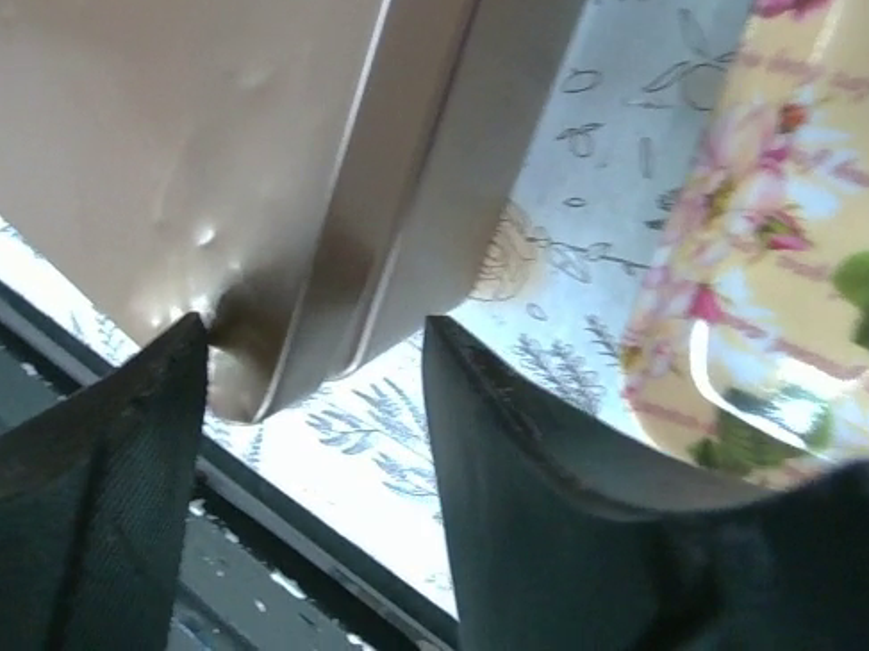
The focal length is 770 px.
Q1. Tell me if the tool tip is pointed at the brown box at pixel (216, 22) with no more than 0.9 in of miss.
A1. no

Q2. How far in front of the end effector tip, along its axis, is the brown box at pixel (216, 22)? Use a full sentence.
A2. The brown box at pixel (216, 22) lies ahead of the gripper tips, along the gripper axis, by 33 mm.

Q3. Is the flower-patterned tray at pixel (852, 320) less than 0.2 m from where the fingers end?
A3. yes

